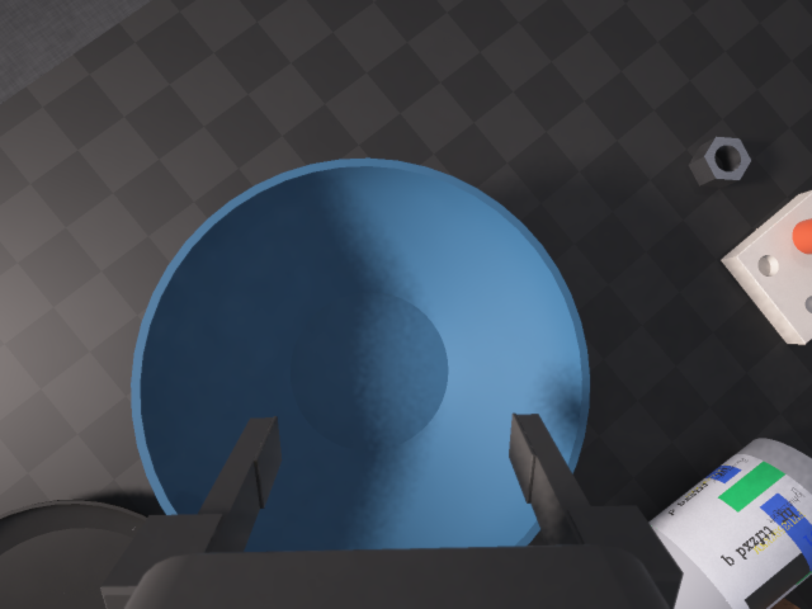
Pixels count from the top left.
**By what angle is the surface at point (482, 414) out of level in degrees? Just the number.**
37

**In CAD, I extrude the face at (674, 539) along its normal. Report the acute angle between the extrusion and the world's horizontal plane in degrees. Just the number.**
19

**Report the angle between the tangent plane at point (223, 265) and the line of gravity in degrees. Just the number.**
37

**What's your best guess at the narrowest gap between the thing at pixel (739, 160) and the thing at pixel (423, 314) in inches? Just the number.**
6

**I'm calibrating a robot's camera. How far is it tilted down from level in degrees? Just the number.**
85

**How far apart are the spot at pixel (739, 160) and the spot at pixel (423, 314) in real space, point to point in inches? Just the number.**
8

